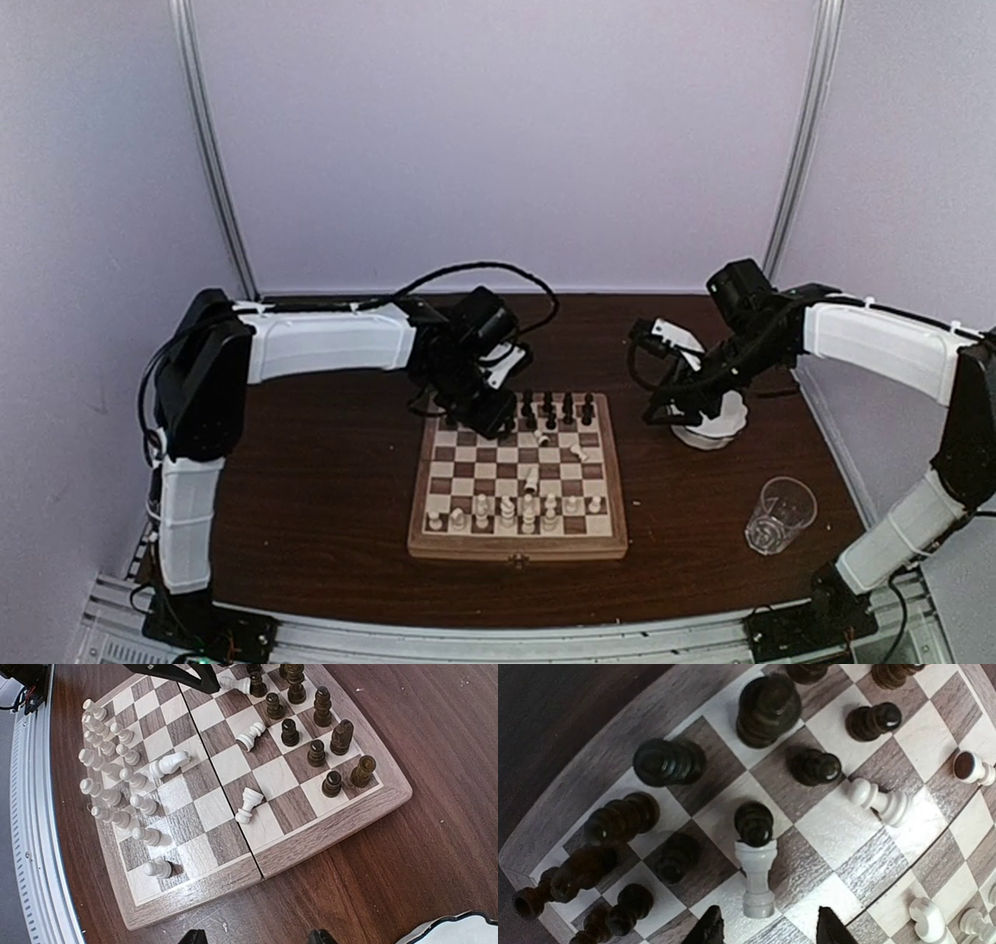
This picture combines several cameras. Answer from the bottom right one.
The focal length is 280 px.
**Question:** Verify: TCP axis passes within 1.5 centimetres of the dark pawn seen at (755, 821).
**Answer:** no

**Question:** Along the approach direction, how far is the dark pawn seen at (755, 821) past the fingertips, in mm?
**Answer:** 14 millimetres ahead.

